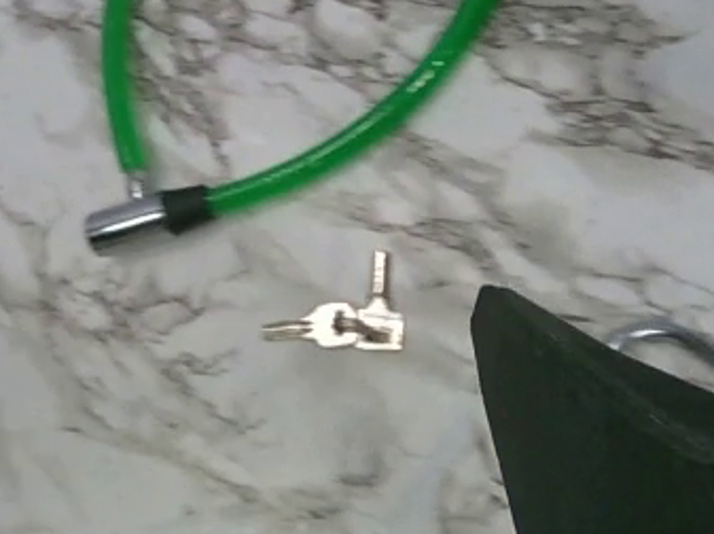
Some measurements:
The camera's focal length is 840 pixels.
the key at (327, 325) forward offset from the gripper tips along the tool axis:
10.3 centimeters
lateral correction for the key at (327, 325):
3.5 centimeters right
